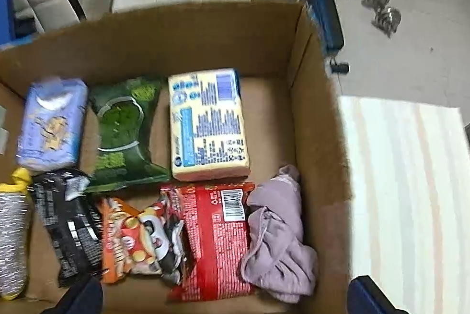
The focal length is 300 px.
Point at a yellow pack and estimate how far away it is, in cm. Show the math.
Pixel: (209, 124)
Edge pixels: (170, 127), (244, 122)
Size in the image = √((244 − 170)² + (127 − 122)²) = 74 px
Actual size ≈ 6.1 cm
Distance = focal length × actual size / size in the image = 300 × 6.1 / 74 = 24.7 cm
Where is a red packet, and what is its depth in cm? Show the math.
Pixel: (219, 239)
Edge pixels: (210, 185), (211, 301)
Size in the image = √((211 − 210)² + (301 − 185)²) = 116 px
Actual size ≈ 9.7 cm
Distance = focal length × actual size / size in the image = 300 × 9.7 / 116 = 25.1 cm
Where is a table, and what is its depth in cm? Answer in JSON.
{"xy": [403, 203], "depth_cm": 27.1}
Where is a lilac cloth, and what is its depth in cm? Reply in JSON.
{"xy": [279, 242], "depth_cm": 21.3}
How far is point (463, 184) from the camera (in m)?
0.270
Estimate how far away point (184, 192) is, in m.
0.251
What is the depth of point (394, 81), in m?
1.078
